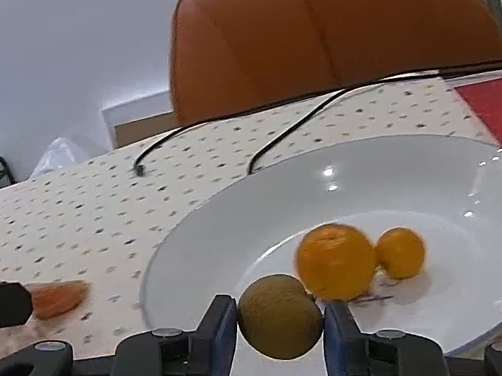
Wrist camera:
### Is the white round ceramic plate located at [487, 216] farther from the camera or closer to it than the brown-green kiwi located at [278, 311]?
Farther.

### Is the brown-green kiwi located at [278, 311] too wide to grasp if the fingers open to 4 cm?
No.

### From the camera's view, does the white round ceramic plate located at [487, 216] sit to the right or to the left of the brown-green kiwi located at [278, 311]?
Right.

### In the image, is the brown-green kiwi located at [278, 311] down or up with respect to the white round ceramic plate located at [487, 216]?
Down.

